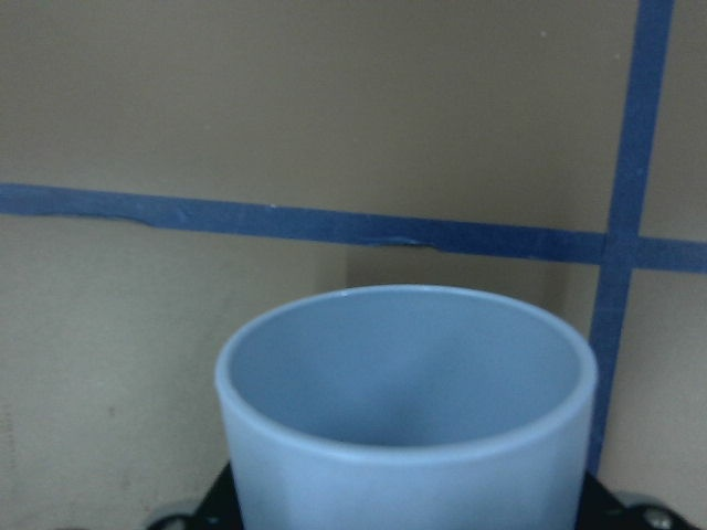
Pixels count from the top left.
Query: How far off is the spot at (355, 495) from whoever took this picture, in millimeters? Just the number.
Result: 93
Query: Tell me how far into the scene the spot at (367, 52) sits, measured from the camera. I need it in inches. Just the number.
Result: 5.9
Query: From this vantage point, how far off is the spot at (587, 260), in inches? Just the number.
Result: 6.3
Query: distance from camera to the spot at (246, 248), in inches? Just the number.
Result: 6.4
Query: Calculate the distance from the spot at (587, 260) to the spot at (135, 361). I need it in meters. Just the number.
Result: 0.149
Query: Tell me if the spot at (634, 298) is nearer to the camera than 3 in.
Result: no
